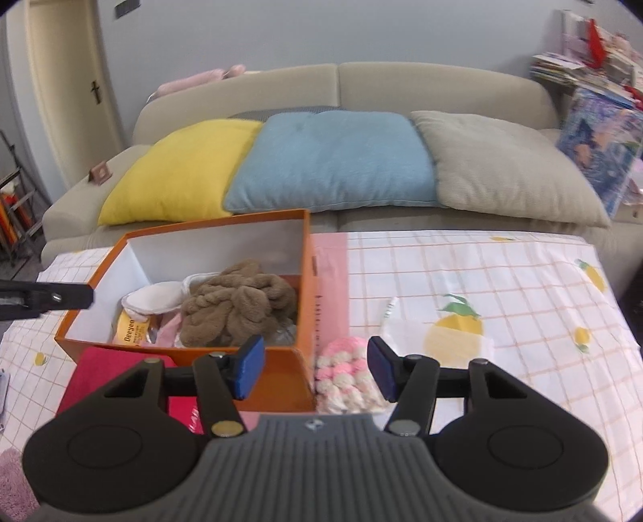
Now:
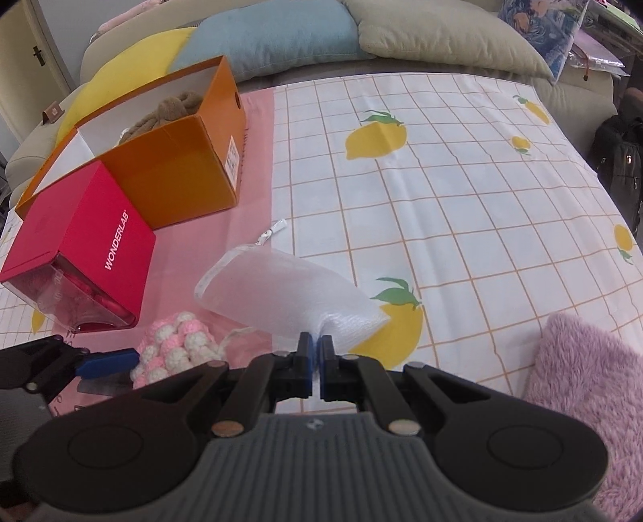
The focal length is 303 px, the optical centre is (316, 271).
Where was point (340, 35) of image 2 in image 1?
[418, 180]
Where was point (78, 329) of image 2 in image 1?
hidden
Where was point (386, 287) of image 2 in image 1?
hidden
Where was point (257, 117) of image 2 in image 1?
[330, 281]
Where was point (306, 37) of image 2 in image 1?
[384, 178]
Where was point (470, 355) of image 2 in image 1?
out of view
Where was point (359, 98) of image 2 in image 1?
[437, 272]
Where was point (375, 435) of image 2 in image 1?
on the gripper
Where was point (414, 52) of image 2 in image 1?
[489, 209]
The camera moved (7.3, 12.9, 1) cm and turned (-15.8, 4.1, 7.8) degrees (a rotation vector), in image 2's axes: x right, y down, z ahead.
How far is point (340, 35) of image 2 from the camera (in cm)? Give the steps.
Same point in image 1: (418, 180)
Lens distortion: too large to triangulate
Estimated depth ≈ 44.8 cm
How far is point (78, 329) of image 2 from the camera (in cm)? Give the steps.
Same point in image 1: hidden, so can't triangulate
Estimated depth ≈ 24.9 cm
